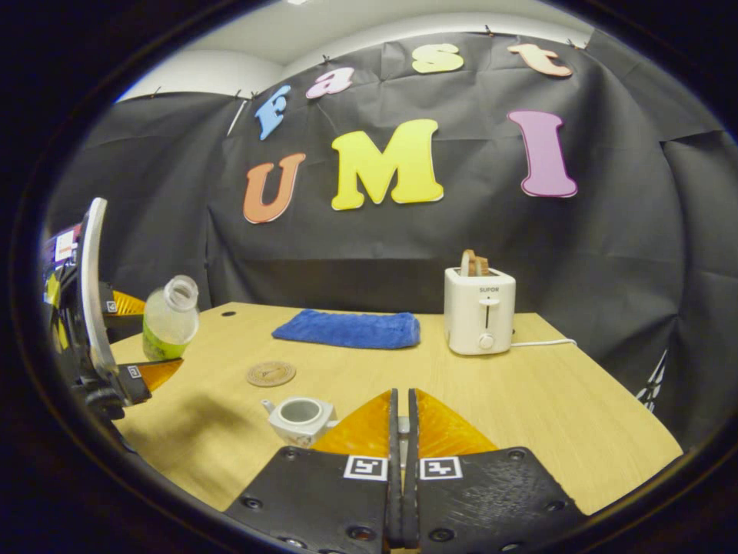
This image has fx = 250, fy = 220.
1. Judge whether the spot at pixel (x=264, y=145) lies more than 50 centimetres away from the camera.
yes
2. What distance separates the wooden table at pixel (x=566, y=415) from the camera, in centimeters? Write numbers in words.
eighteen centimetres
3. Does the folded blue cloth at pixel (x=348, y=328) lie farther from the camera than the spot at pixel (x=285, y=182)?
no
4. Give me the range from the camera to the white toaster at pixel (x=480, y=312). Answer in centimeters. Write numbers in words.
forty centimetres
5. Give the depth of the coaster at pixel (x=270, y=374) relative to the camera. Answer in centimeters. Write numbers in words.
thirty-eight centimetres
